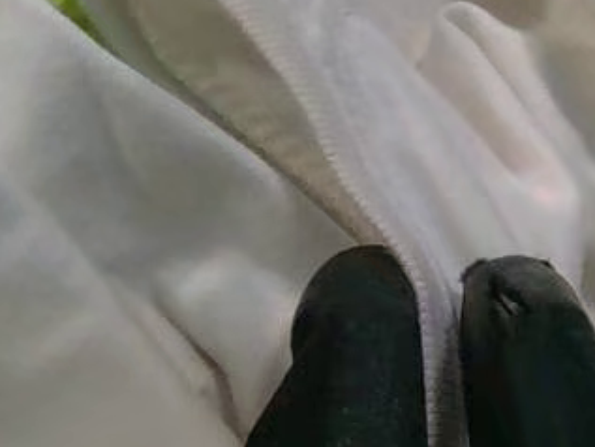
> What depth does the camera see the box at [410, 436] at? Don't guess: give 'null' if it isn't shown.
null
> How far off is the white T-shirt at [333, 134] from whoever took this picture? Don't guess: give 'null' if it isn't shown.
4.0 in
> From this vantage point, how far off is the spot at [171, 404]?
3.9 in
